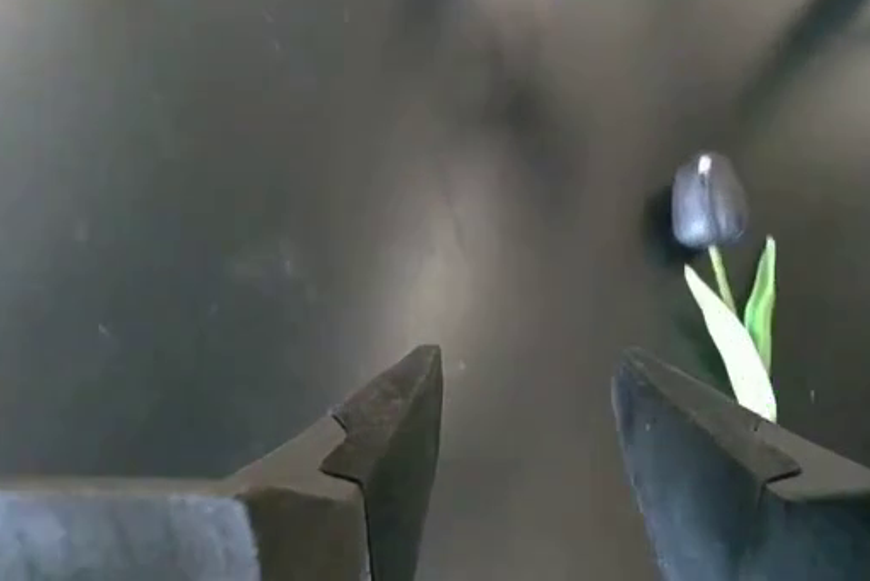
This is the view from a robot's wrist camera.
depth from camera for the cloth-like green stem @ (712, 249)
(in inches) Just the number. 11.4
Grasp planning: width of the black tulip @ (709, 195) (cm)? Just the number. 3.4
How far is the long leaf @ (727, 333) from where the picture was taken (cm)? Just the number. 26.2
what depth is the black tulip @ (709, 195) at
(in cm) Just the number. 26.5
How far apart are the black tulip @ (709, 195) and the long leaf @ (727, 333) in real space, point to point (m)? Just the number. 0.067
